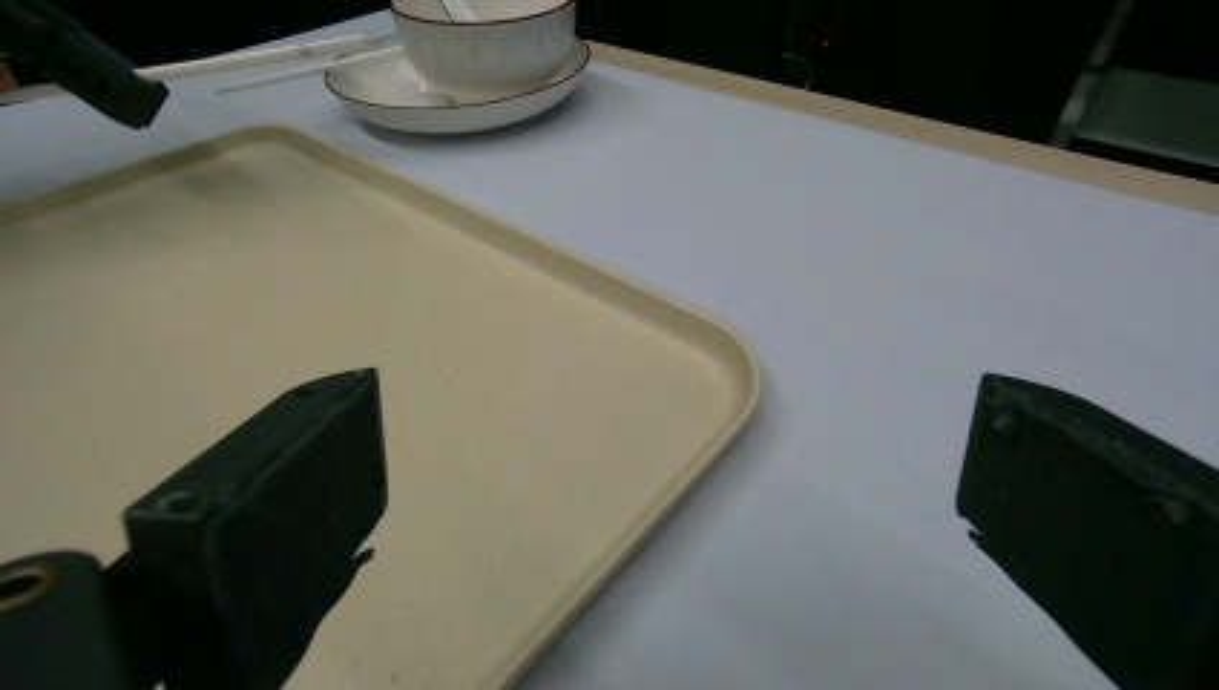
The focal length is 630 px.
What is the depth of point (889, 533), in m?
0.187
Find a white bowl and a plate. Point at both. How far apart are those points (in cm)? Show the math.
White bowl: pixel (495, 56), depth ≈ 37.0 cm
Plate: pixel (375, 104), depth ≈ 37.8 cm
Offset in the image plane ≈ 7.9 cm
Depth offset = 37.8 - 37.0 = 0.8 cm
Straight-line distance = sqrt(offset in the image plane^2 + depth offset^2) = sqrt(7.9^2 + 0.8^2) = 7.9 cm
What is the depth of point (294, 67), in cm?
50.7
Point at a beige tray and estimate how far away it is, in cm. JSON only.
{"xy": [248, 265], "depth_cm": 29.8}
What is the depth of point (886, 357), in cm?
24.2
